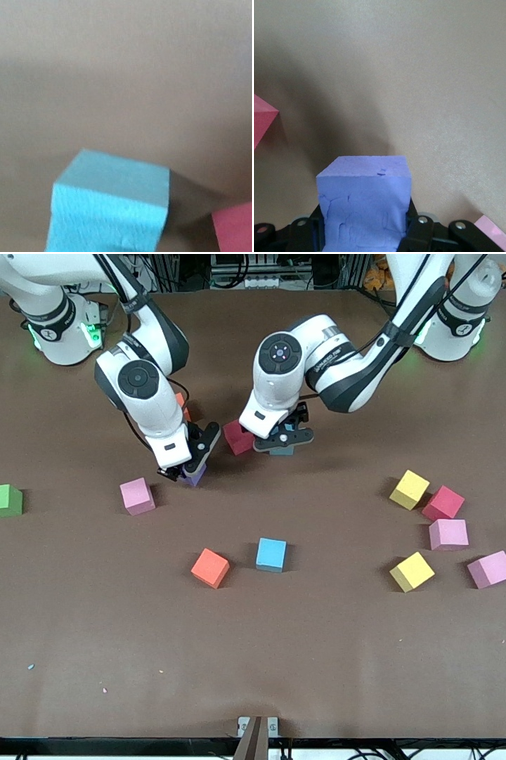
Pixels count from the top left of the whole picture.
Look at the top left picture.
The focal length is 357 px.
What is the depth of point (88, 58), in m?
0.21
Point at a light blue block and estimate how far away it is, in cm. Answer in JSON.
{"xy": [106, 236], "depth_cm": 18.3}
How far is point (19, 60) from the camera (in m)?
0.21
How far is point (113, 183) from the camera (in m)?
0.19
